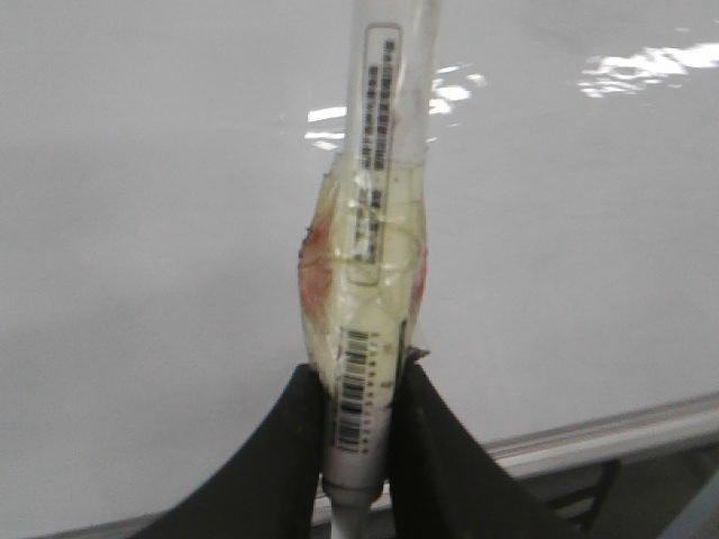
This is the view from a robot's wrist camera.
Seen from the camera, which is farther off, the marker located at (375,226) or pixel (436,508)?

The marker located at (375,226)

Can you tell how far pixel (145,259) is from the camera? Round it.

21 cm

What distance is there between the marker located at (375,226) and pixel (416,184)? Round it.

1 cm

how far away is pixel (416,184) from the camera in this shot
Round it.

10 cm

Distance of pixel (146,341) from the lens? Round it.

22 cm

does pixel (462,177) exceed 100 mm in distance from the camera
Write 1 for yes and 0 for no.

1

